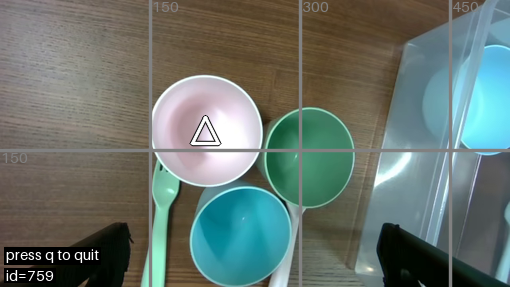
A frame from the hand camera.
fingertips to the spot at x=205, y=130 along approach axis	16.4 centimeters
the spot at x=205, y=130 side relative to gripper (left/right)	Left
